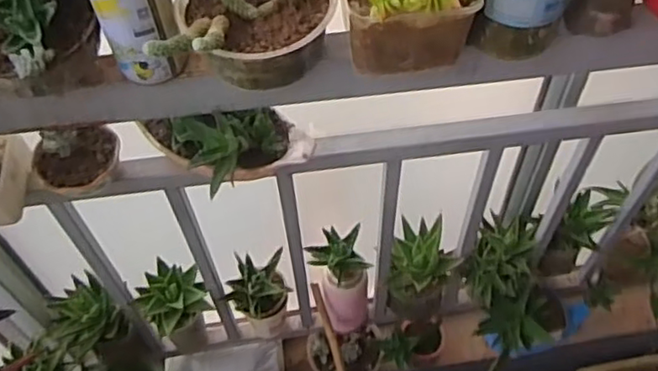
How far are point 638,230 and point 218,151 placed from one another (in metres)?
0.761

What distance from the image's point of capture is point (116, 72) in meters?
0.603

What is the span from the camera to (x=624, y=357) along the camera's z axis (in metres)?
1.243

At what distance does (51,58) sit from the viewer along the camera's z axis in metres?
0.527

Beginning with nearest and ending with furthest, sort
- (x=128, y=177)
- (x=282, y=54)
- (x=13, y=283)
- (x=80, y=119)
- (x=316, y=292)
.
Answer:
(x=282, y=54), (x=80, y=119), (x=128, y=177), (x=13, y=283), (x=316, y=292)

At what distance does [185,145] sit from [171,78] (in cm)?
10.9

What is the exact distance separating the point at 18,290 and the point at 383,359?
607mm

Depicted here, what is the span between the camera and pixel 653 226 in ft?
3.396

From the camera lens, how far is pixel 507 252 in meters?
0.998

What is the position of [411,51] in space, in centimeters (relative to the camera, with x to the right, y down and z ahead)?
(7.5, -12.1, 56.4)

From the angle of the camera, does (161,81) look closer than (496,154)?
Yes

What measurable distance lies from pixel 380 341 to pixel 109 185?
2.042 feet

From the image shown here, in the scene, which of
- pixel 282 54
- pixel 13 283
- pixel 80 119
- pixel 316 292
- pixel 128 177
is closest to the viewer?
pixel 282 54

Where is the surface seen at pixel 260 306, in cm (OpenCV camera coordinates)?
(-10.8, 19.1, 100.9)

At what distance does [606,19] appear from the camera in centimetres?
59.1

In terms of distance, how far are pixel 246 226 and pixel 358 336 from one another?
0.323m

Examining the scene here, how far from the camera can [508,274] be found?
1.006m

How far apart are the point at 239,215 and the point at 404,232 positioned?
0.879ft

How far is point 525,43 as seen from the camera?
1.910 feet

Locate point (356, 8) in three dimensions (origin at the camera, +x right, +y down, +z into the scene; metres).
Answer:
(0.024, -0.151, 0.537)

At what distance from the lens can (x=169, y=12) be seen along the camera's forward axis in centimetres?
55.0

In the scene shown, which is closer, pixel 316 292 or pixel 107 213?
pixel 107 213
